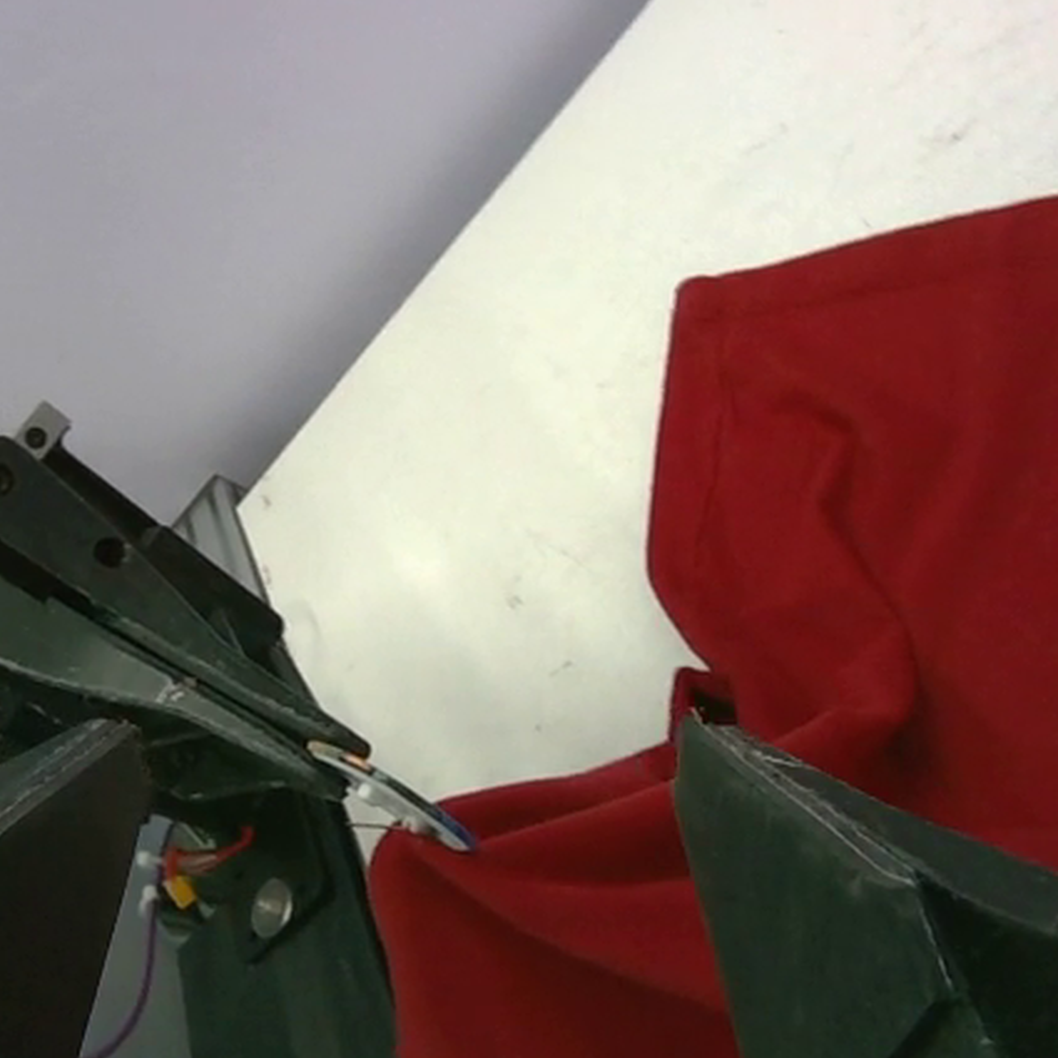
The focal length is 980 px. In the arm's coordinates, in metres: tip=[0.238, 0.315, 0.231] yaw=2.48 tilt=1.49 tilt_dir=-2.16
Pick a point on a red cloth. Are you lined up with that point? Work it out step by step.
Red cloth: at (932, 536)
Where the gripper would land if it went straight down: (918, 963)
Offset right in the picture ≈ 0.042 m
Offset up in the picture ≈ 0.137 m
Picture right, in the arm's axes = (cos(yaw), sin(yaw)) = (cos(2.48), sin(2.48)) = (-0.789, 0.614)
Picture up, in the arm's axes = (-sin(yaw), cos(yaw)) = (-0.614, -0.789)
Move = offset right × picture right + offset up × picture up = 0.042 × (-0.789, 0.614) + 0.137 × (-0.614, -0.789) = (-0.117, -0.082) m
New position = tip + move = (0.238, 0.315) + (-0.117, -0.082) = (0.121, 0.233) m
Length of the move = √((-0.117)² + (-0.082)²) = 0.143 m
Lined up (within 0.02 m)? 0.143 ≥ 0.02, so no
